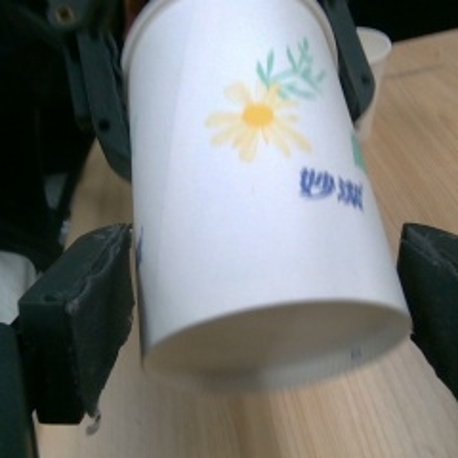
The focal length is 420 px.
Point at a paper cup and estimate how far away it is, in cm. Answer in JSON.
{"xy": [271, 300], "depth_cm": 7.8}
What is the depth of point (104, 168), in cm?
41.6
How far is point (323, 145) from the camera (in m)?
0.079
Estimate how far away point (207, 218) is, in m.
0.087
